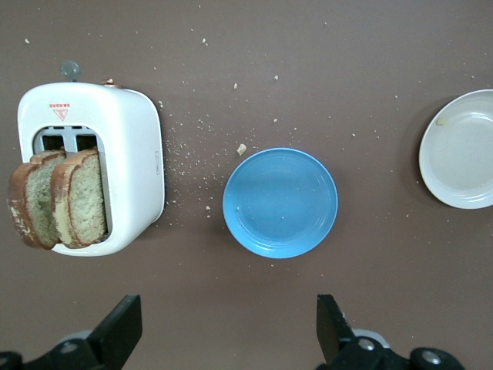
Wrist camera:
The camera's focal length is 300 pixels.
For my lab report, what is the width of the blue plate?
Best guess: 7.8 inches.
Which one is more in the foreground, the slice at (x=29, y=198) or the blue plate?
the slice
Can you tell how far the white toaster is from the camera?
Estimated at 13.8 inches.
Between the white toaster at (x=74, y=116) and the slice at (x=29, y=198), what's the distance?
Roughly 4.2 inches.
